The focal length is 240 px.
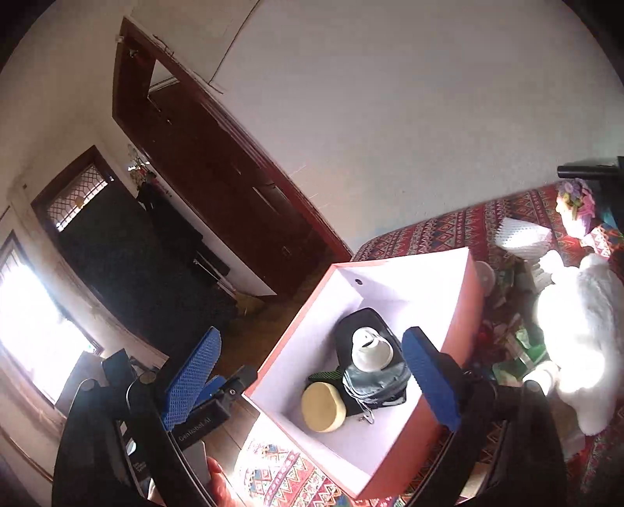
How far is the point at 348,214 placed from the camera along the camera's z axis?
90.6 centimetres

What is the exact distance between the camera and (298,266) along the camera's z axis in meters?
1.898

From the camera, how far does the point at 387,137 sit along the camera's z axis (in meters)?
0.601

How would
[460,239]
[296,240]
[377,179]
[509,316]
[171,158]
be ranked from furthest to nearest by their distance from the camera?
1. [296,240]
2. [171,158]
3. [377,179]
4. [460,239]
5. [509,316]

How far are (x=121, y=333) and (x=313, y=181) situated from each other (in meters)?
2.048

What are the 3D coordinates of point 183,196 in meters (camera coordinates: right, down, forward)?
(-0.850, -0.429, 1.434)

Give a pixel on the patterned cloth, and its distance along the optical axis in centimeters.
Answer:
(449,226), 54.7 centimeters

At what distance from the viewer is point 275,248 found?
70.79 inches

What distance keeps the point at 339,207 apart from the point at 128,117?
1.710 m

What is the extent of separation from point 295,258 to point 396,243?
1.266 metres

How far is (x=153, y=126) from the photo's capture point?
1.280 meters

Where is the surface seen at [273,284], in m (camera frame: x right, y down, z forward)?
(-0.263, 0.180, 1.761)

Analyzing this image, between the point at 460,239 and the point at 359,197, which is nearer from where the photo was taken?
the point at 460,239

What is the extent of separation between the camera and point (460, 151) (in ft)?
1.667

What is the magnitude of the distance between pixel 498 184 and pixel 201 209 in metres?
1.621

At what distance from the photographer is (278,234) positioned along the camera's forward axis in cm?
182.4

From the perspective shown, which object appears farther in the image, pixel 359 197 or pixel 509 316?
pixel 359 197

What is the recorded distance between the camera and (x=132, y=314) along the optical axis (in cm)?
166.0
